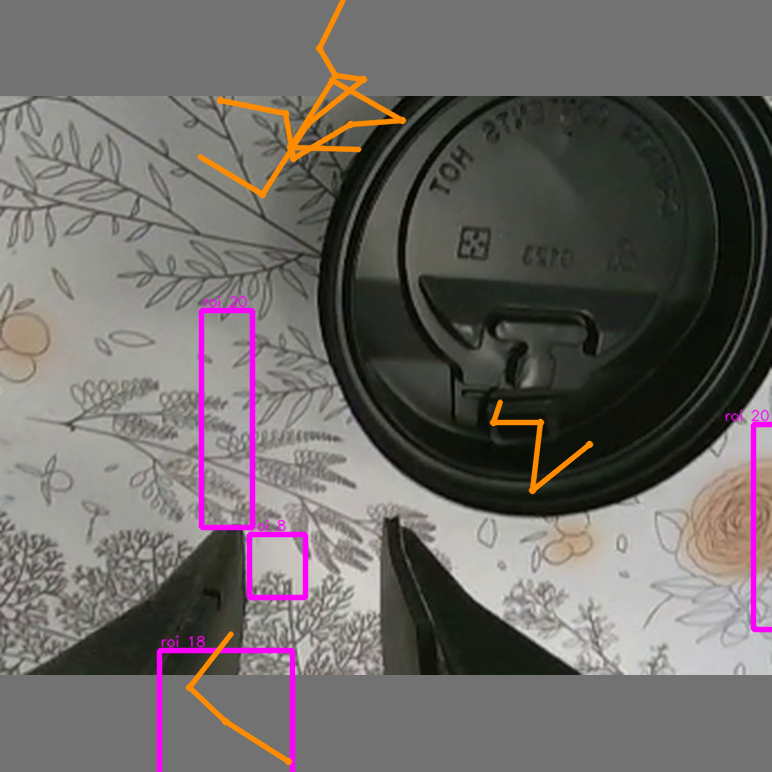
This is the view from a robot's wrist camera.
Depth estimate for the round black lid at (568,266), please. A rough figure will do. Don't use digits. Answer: eighteen centimetres
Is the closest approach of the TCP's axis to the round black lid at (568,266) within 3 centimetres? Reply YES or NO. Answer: NO
